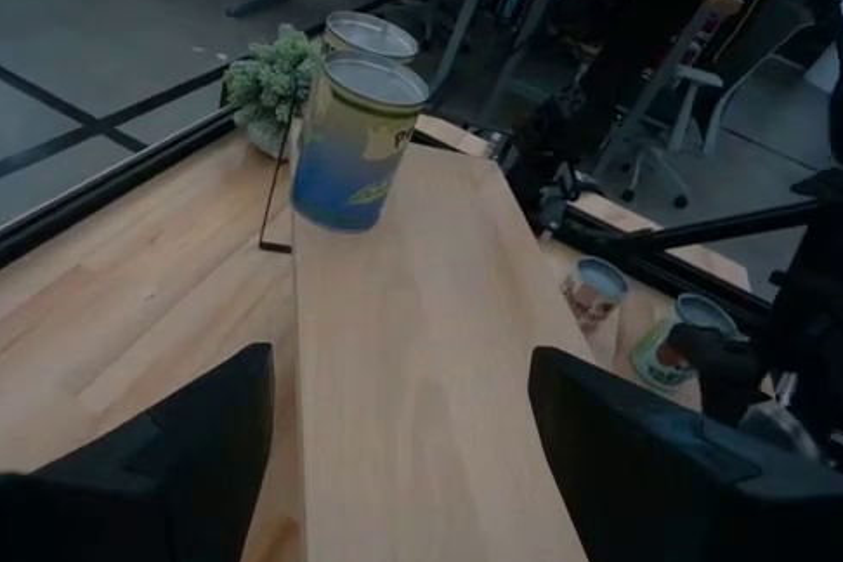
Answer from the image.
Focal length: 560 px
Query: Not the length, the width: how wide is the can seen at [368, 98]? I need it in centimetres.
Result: Looks like 6.4 centimetres.
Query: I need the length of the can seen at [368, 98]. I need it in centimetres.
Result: Maybe 11.5 centimetres.
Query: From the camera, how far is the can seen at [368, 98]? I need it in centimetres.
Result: It's roughly 32.4 centimetres from the lens.
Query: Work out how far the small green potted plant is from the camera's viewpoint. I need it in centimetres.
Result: Roughly 60.8 centimetres.
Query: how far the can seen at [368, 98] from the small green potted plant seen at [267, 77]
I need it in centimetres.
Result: It's about 32.4 centimetres.
